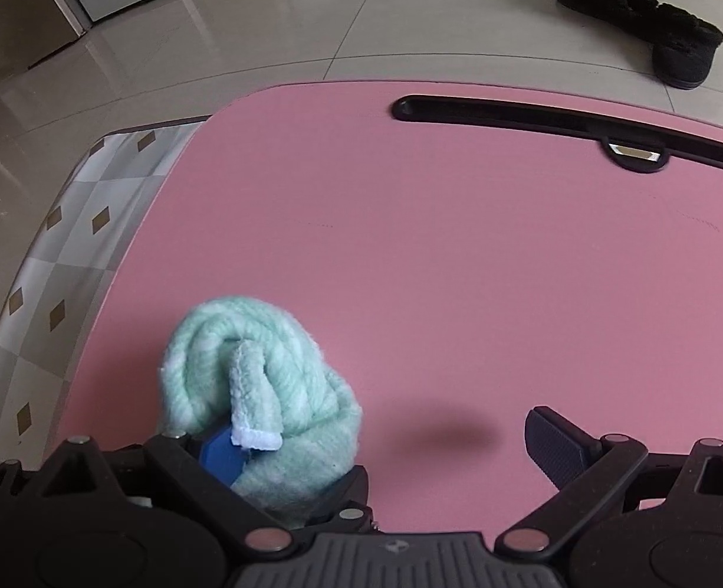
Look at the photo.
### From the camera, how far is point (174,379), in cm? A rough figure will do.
12

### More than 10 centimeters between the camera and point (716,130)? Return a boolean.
true

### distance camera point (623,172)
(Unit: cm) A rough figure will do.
20

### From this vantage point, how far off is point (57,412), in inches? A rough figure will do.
21

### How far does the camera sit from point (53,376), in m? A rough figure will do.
0.57

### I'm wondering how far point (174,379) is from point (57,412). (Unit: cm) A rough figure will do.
60

